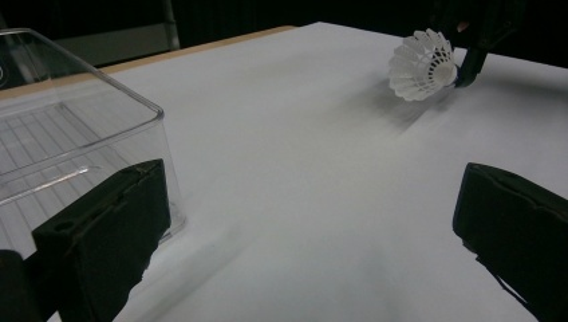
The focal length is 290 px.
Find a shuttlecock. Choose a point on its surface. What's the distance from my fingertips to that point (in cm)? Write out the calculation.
Where the fingertips would meet: pixel (308, 180), depth: about 11.4 cm
Shuttlecock: pixel (423, 65), depth: about 28.1 cm
Forward = object depth - fingertip depth = 28.1 - 11.4 = 16.7 cm
Right of the fingertips: about 12.6 cm
Down from the fingertips: about -10.1 cm
Straight-line distance = sqrt(forward^2 + right^2 + down^2) = sqrt(16.7^2 + 12.6^2 + (-10.1)^2) = 23.2 cm
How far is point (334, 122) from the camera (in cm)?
29.9
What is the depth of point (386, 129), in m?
0.292
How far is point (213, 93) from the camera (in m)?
0.351
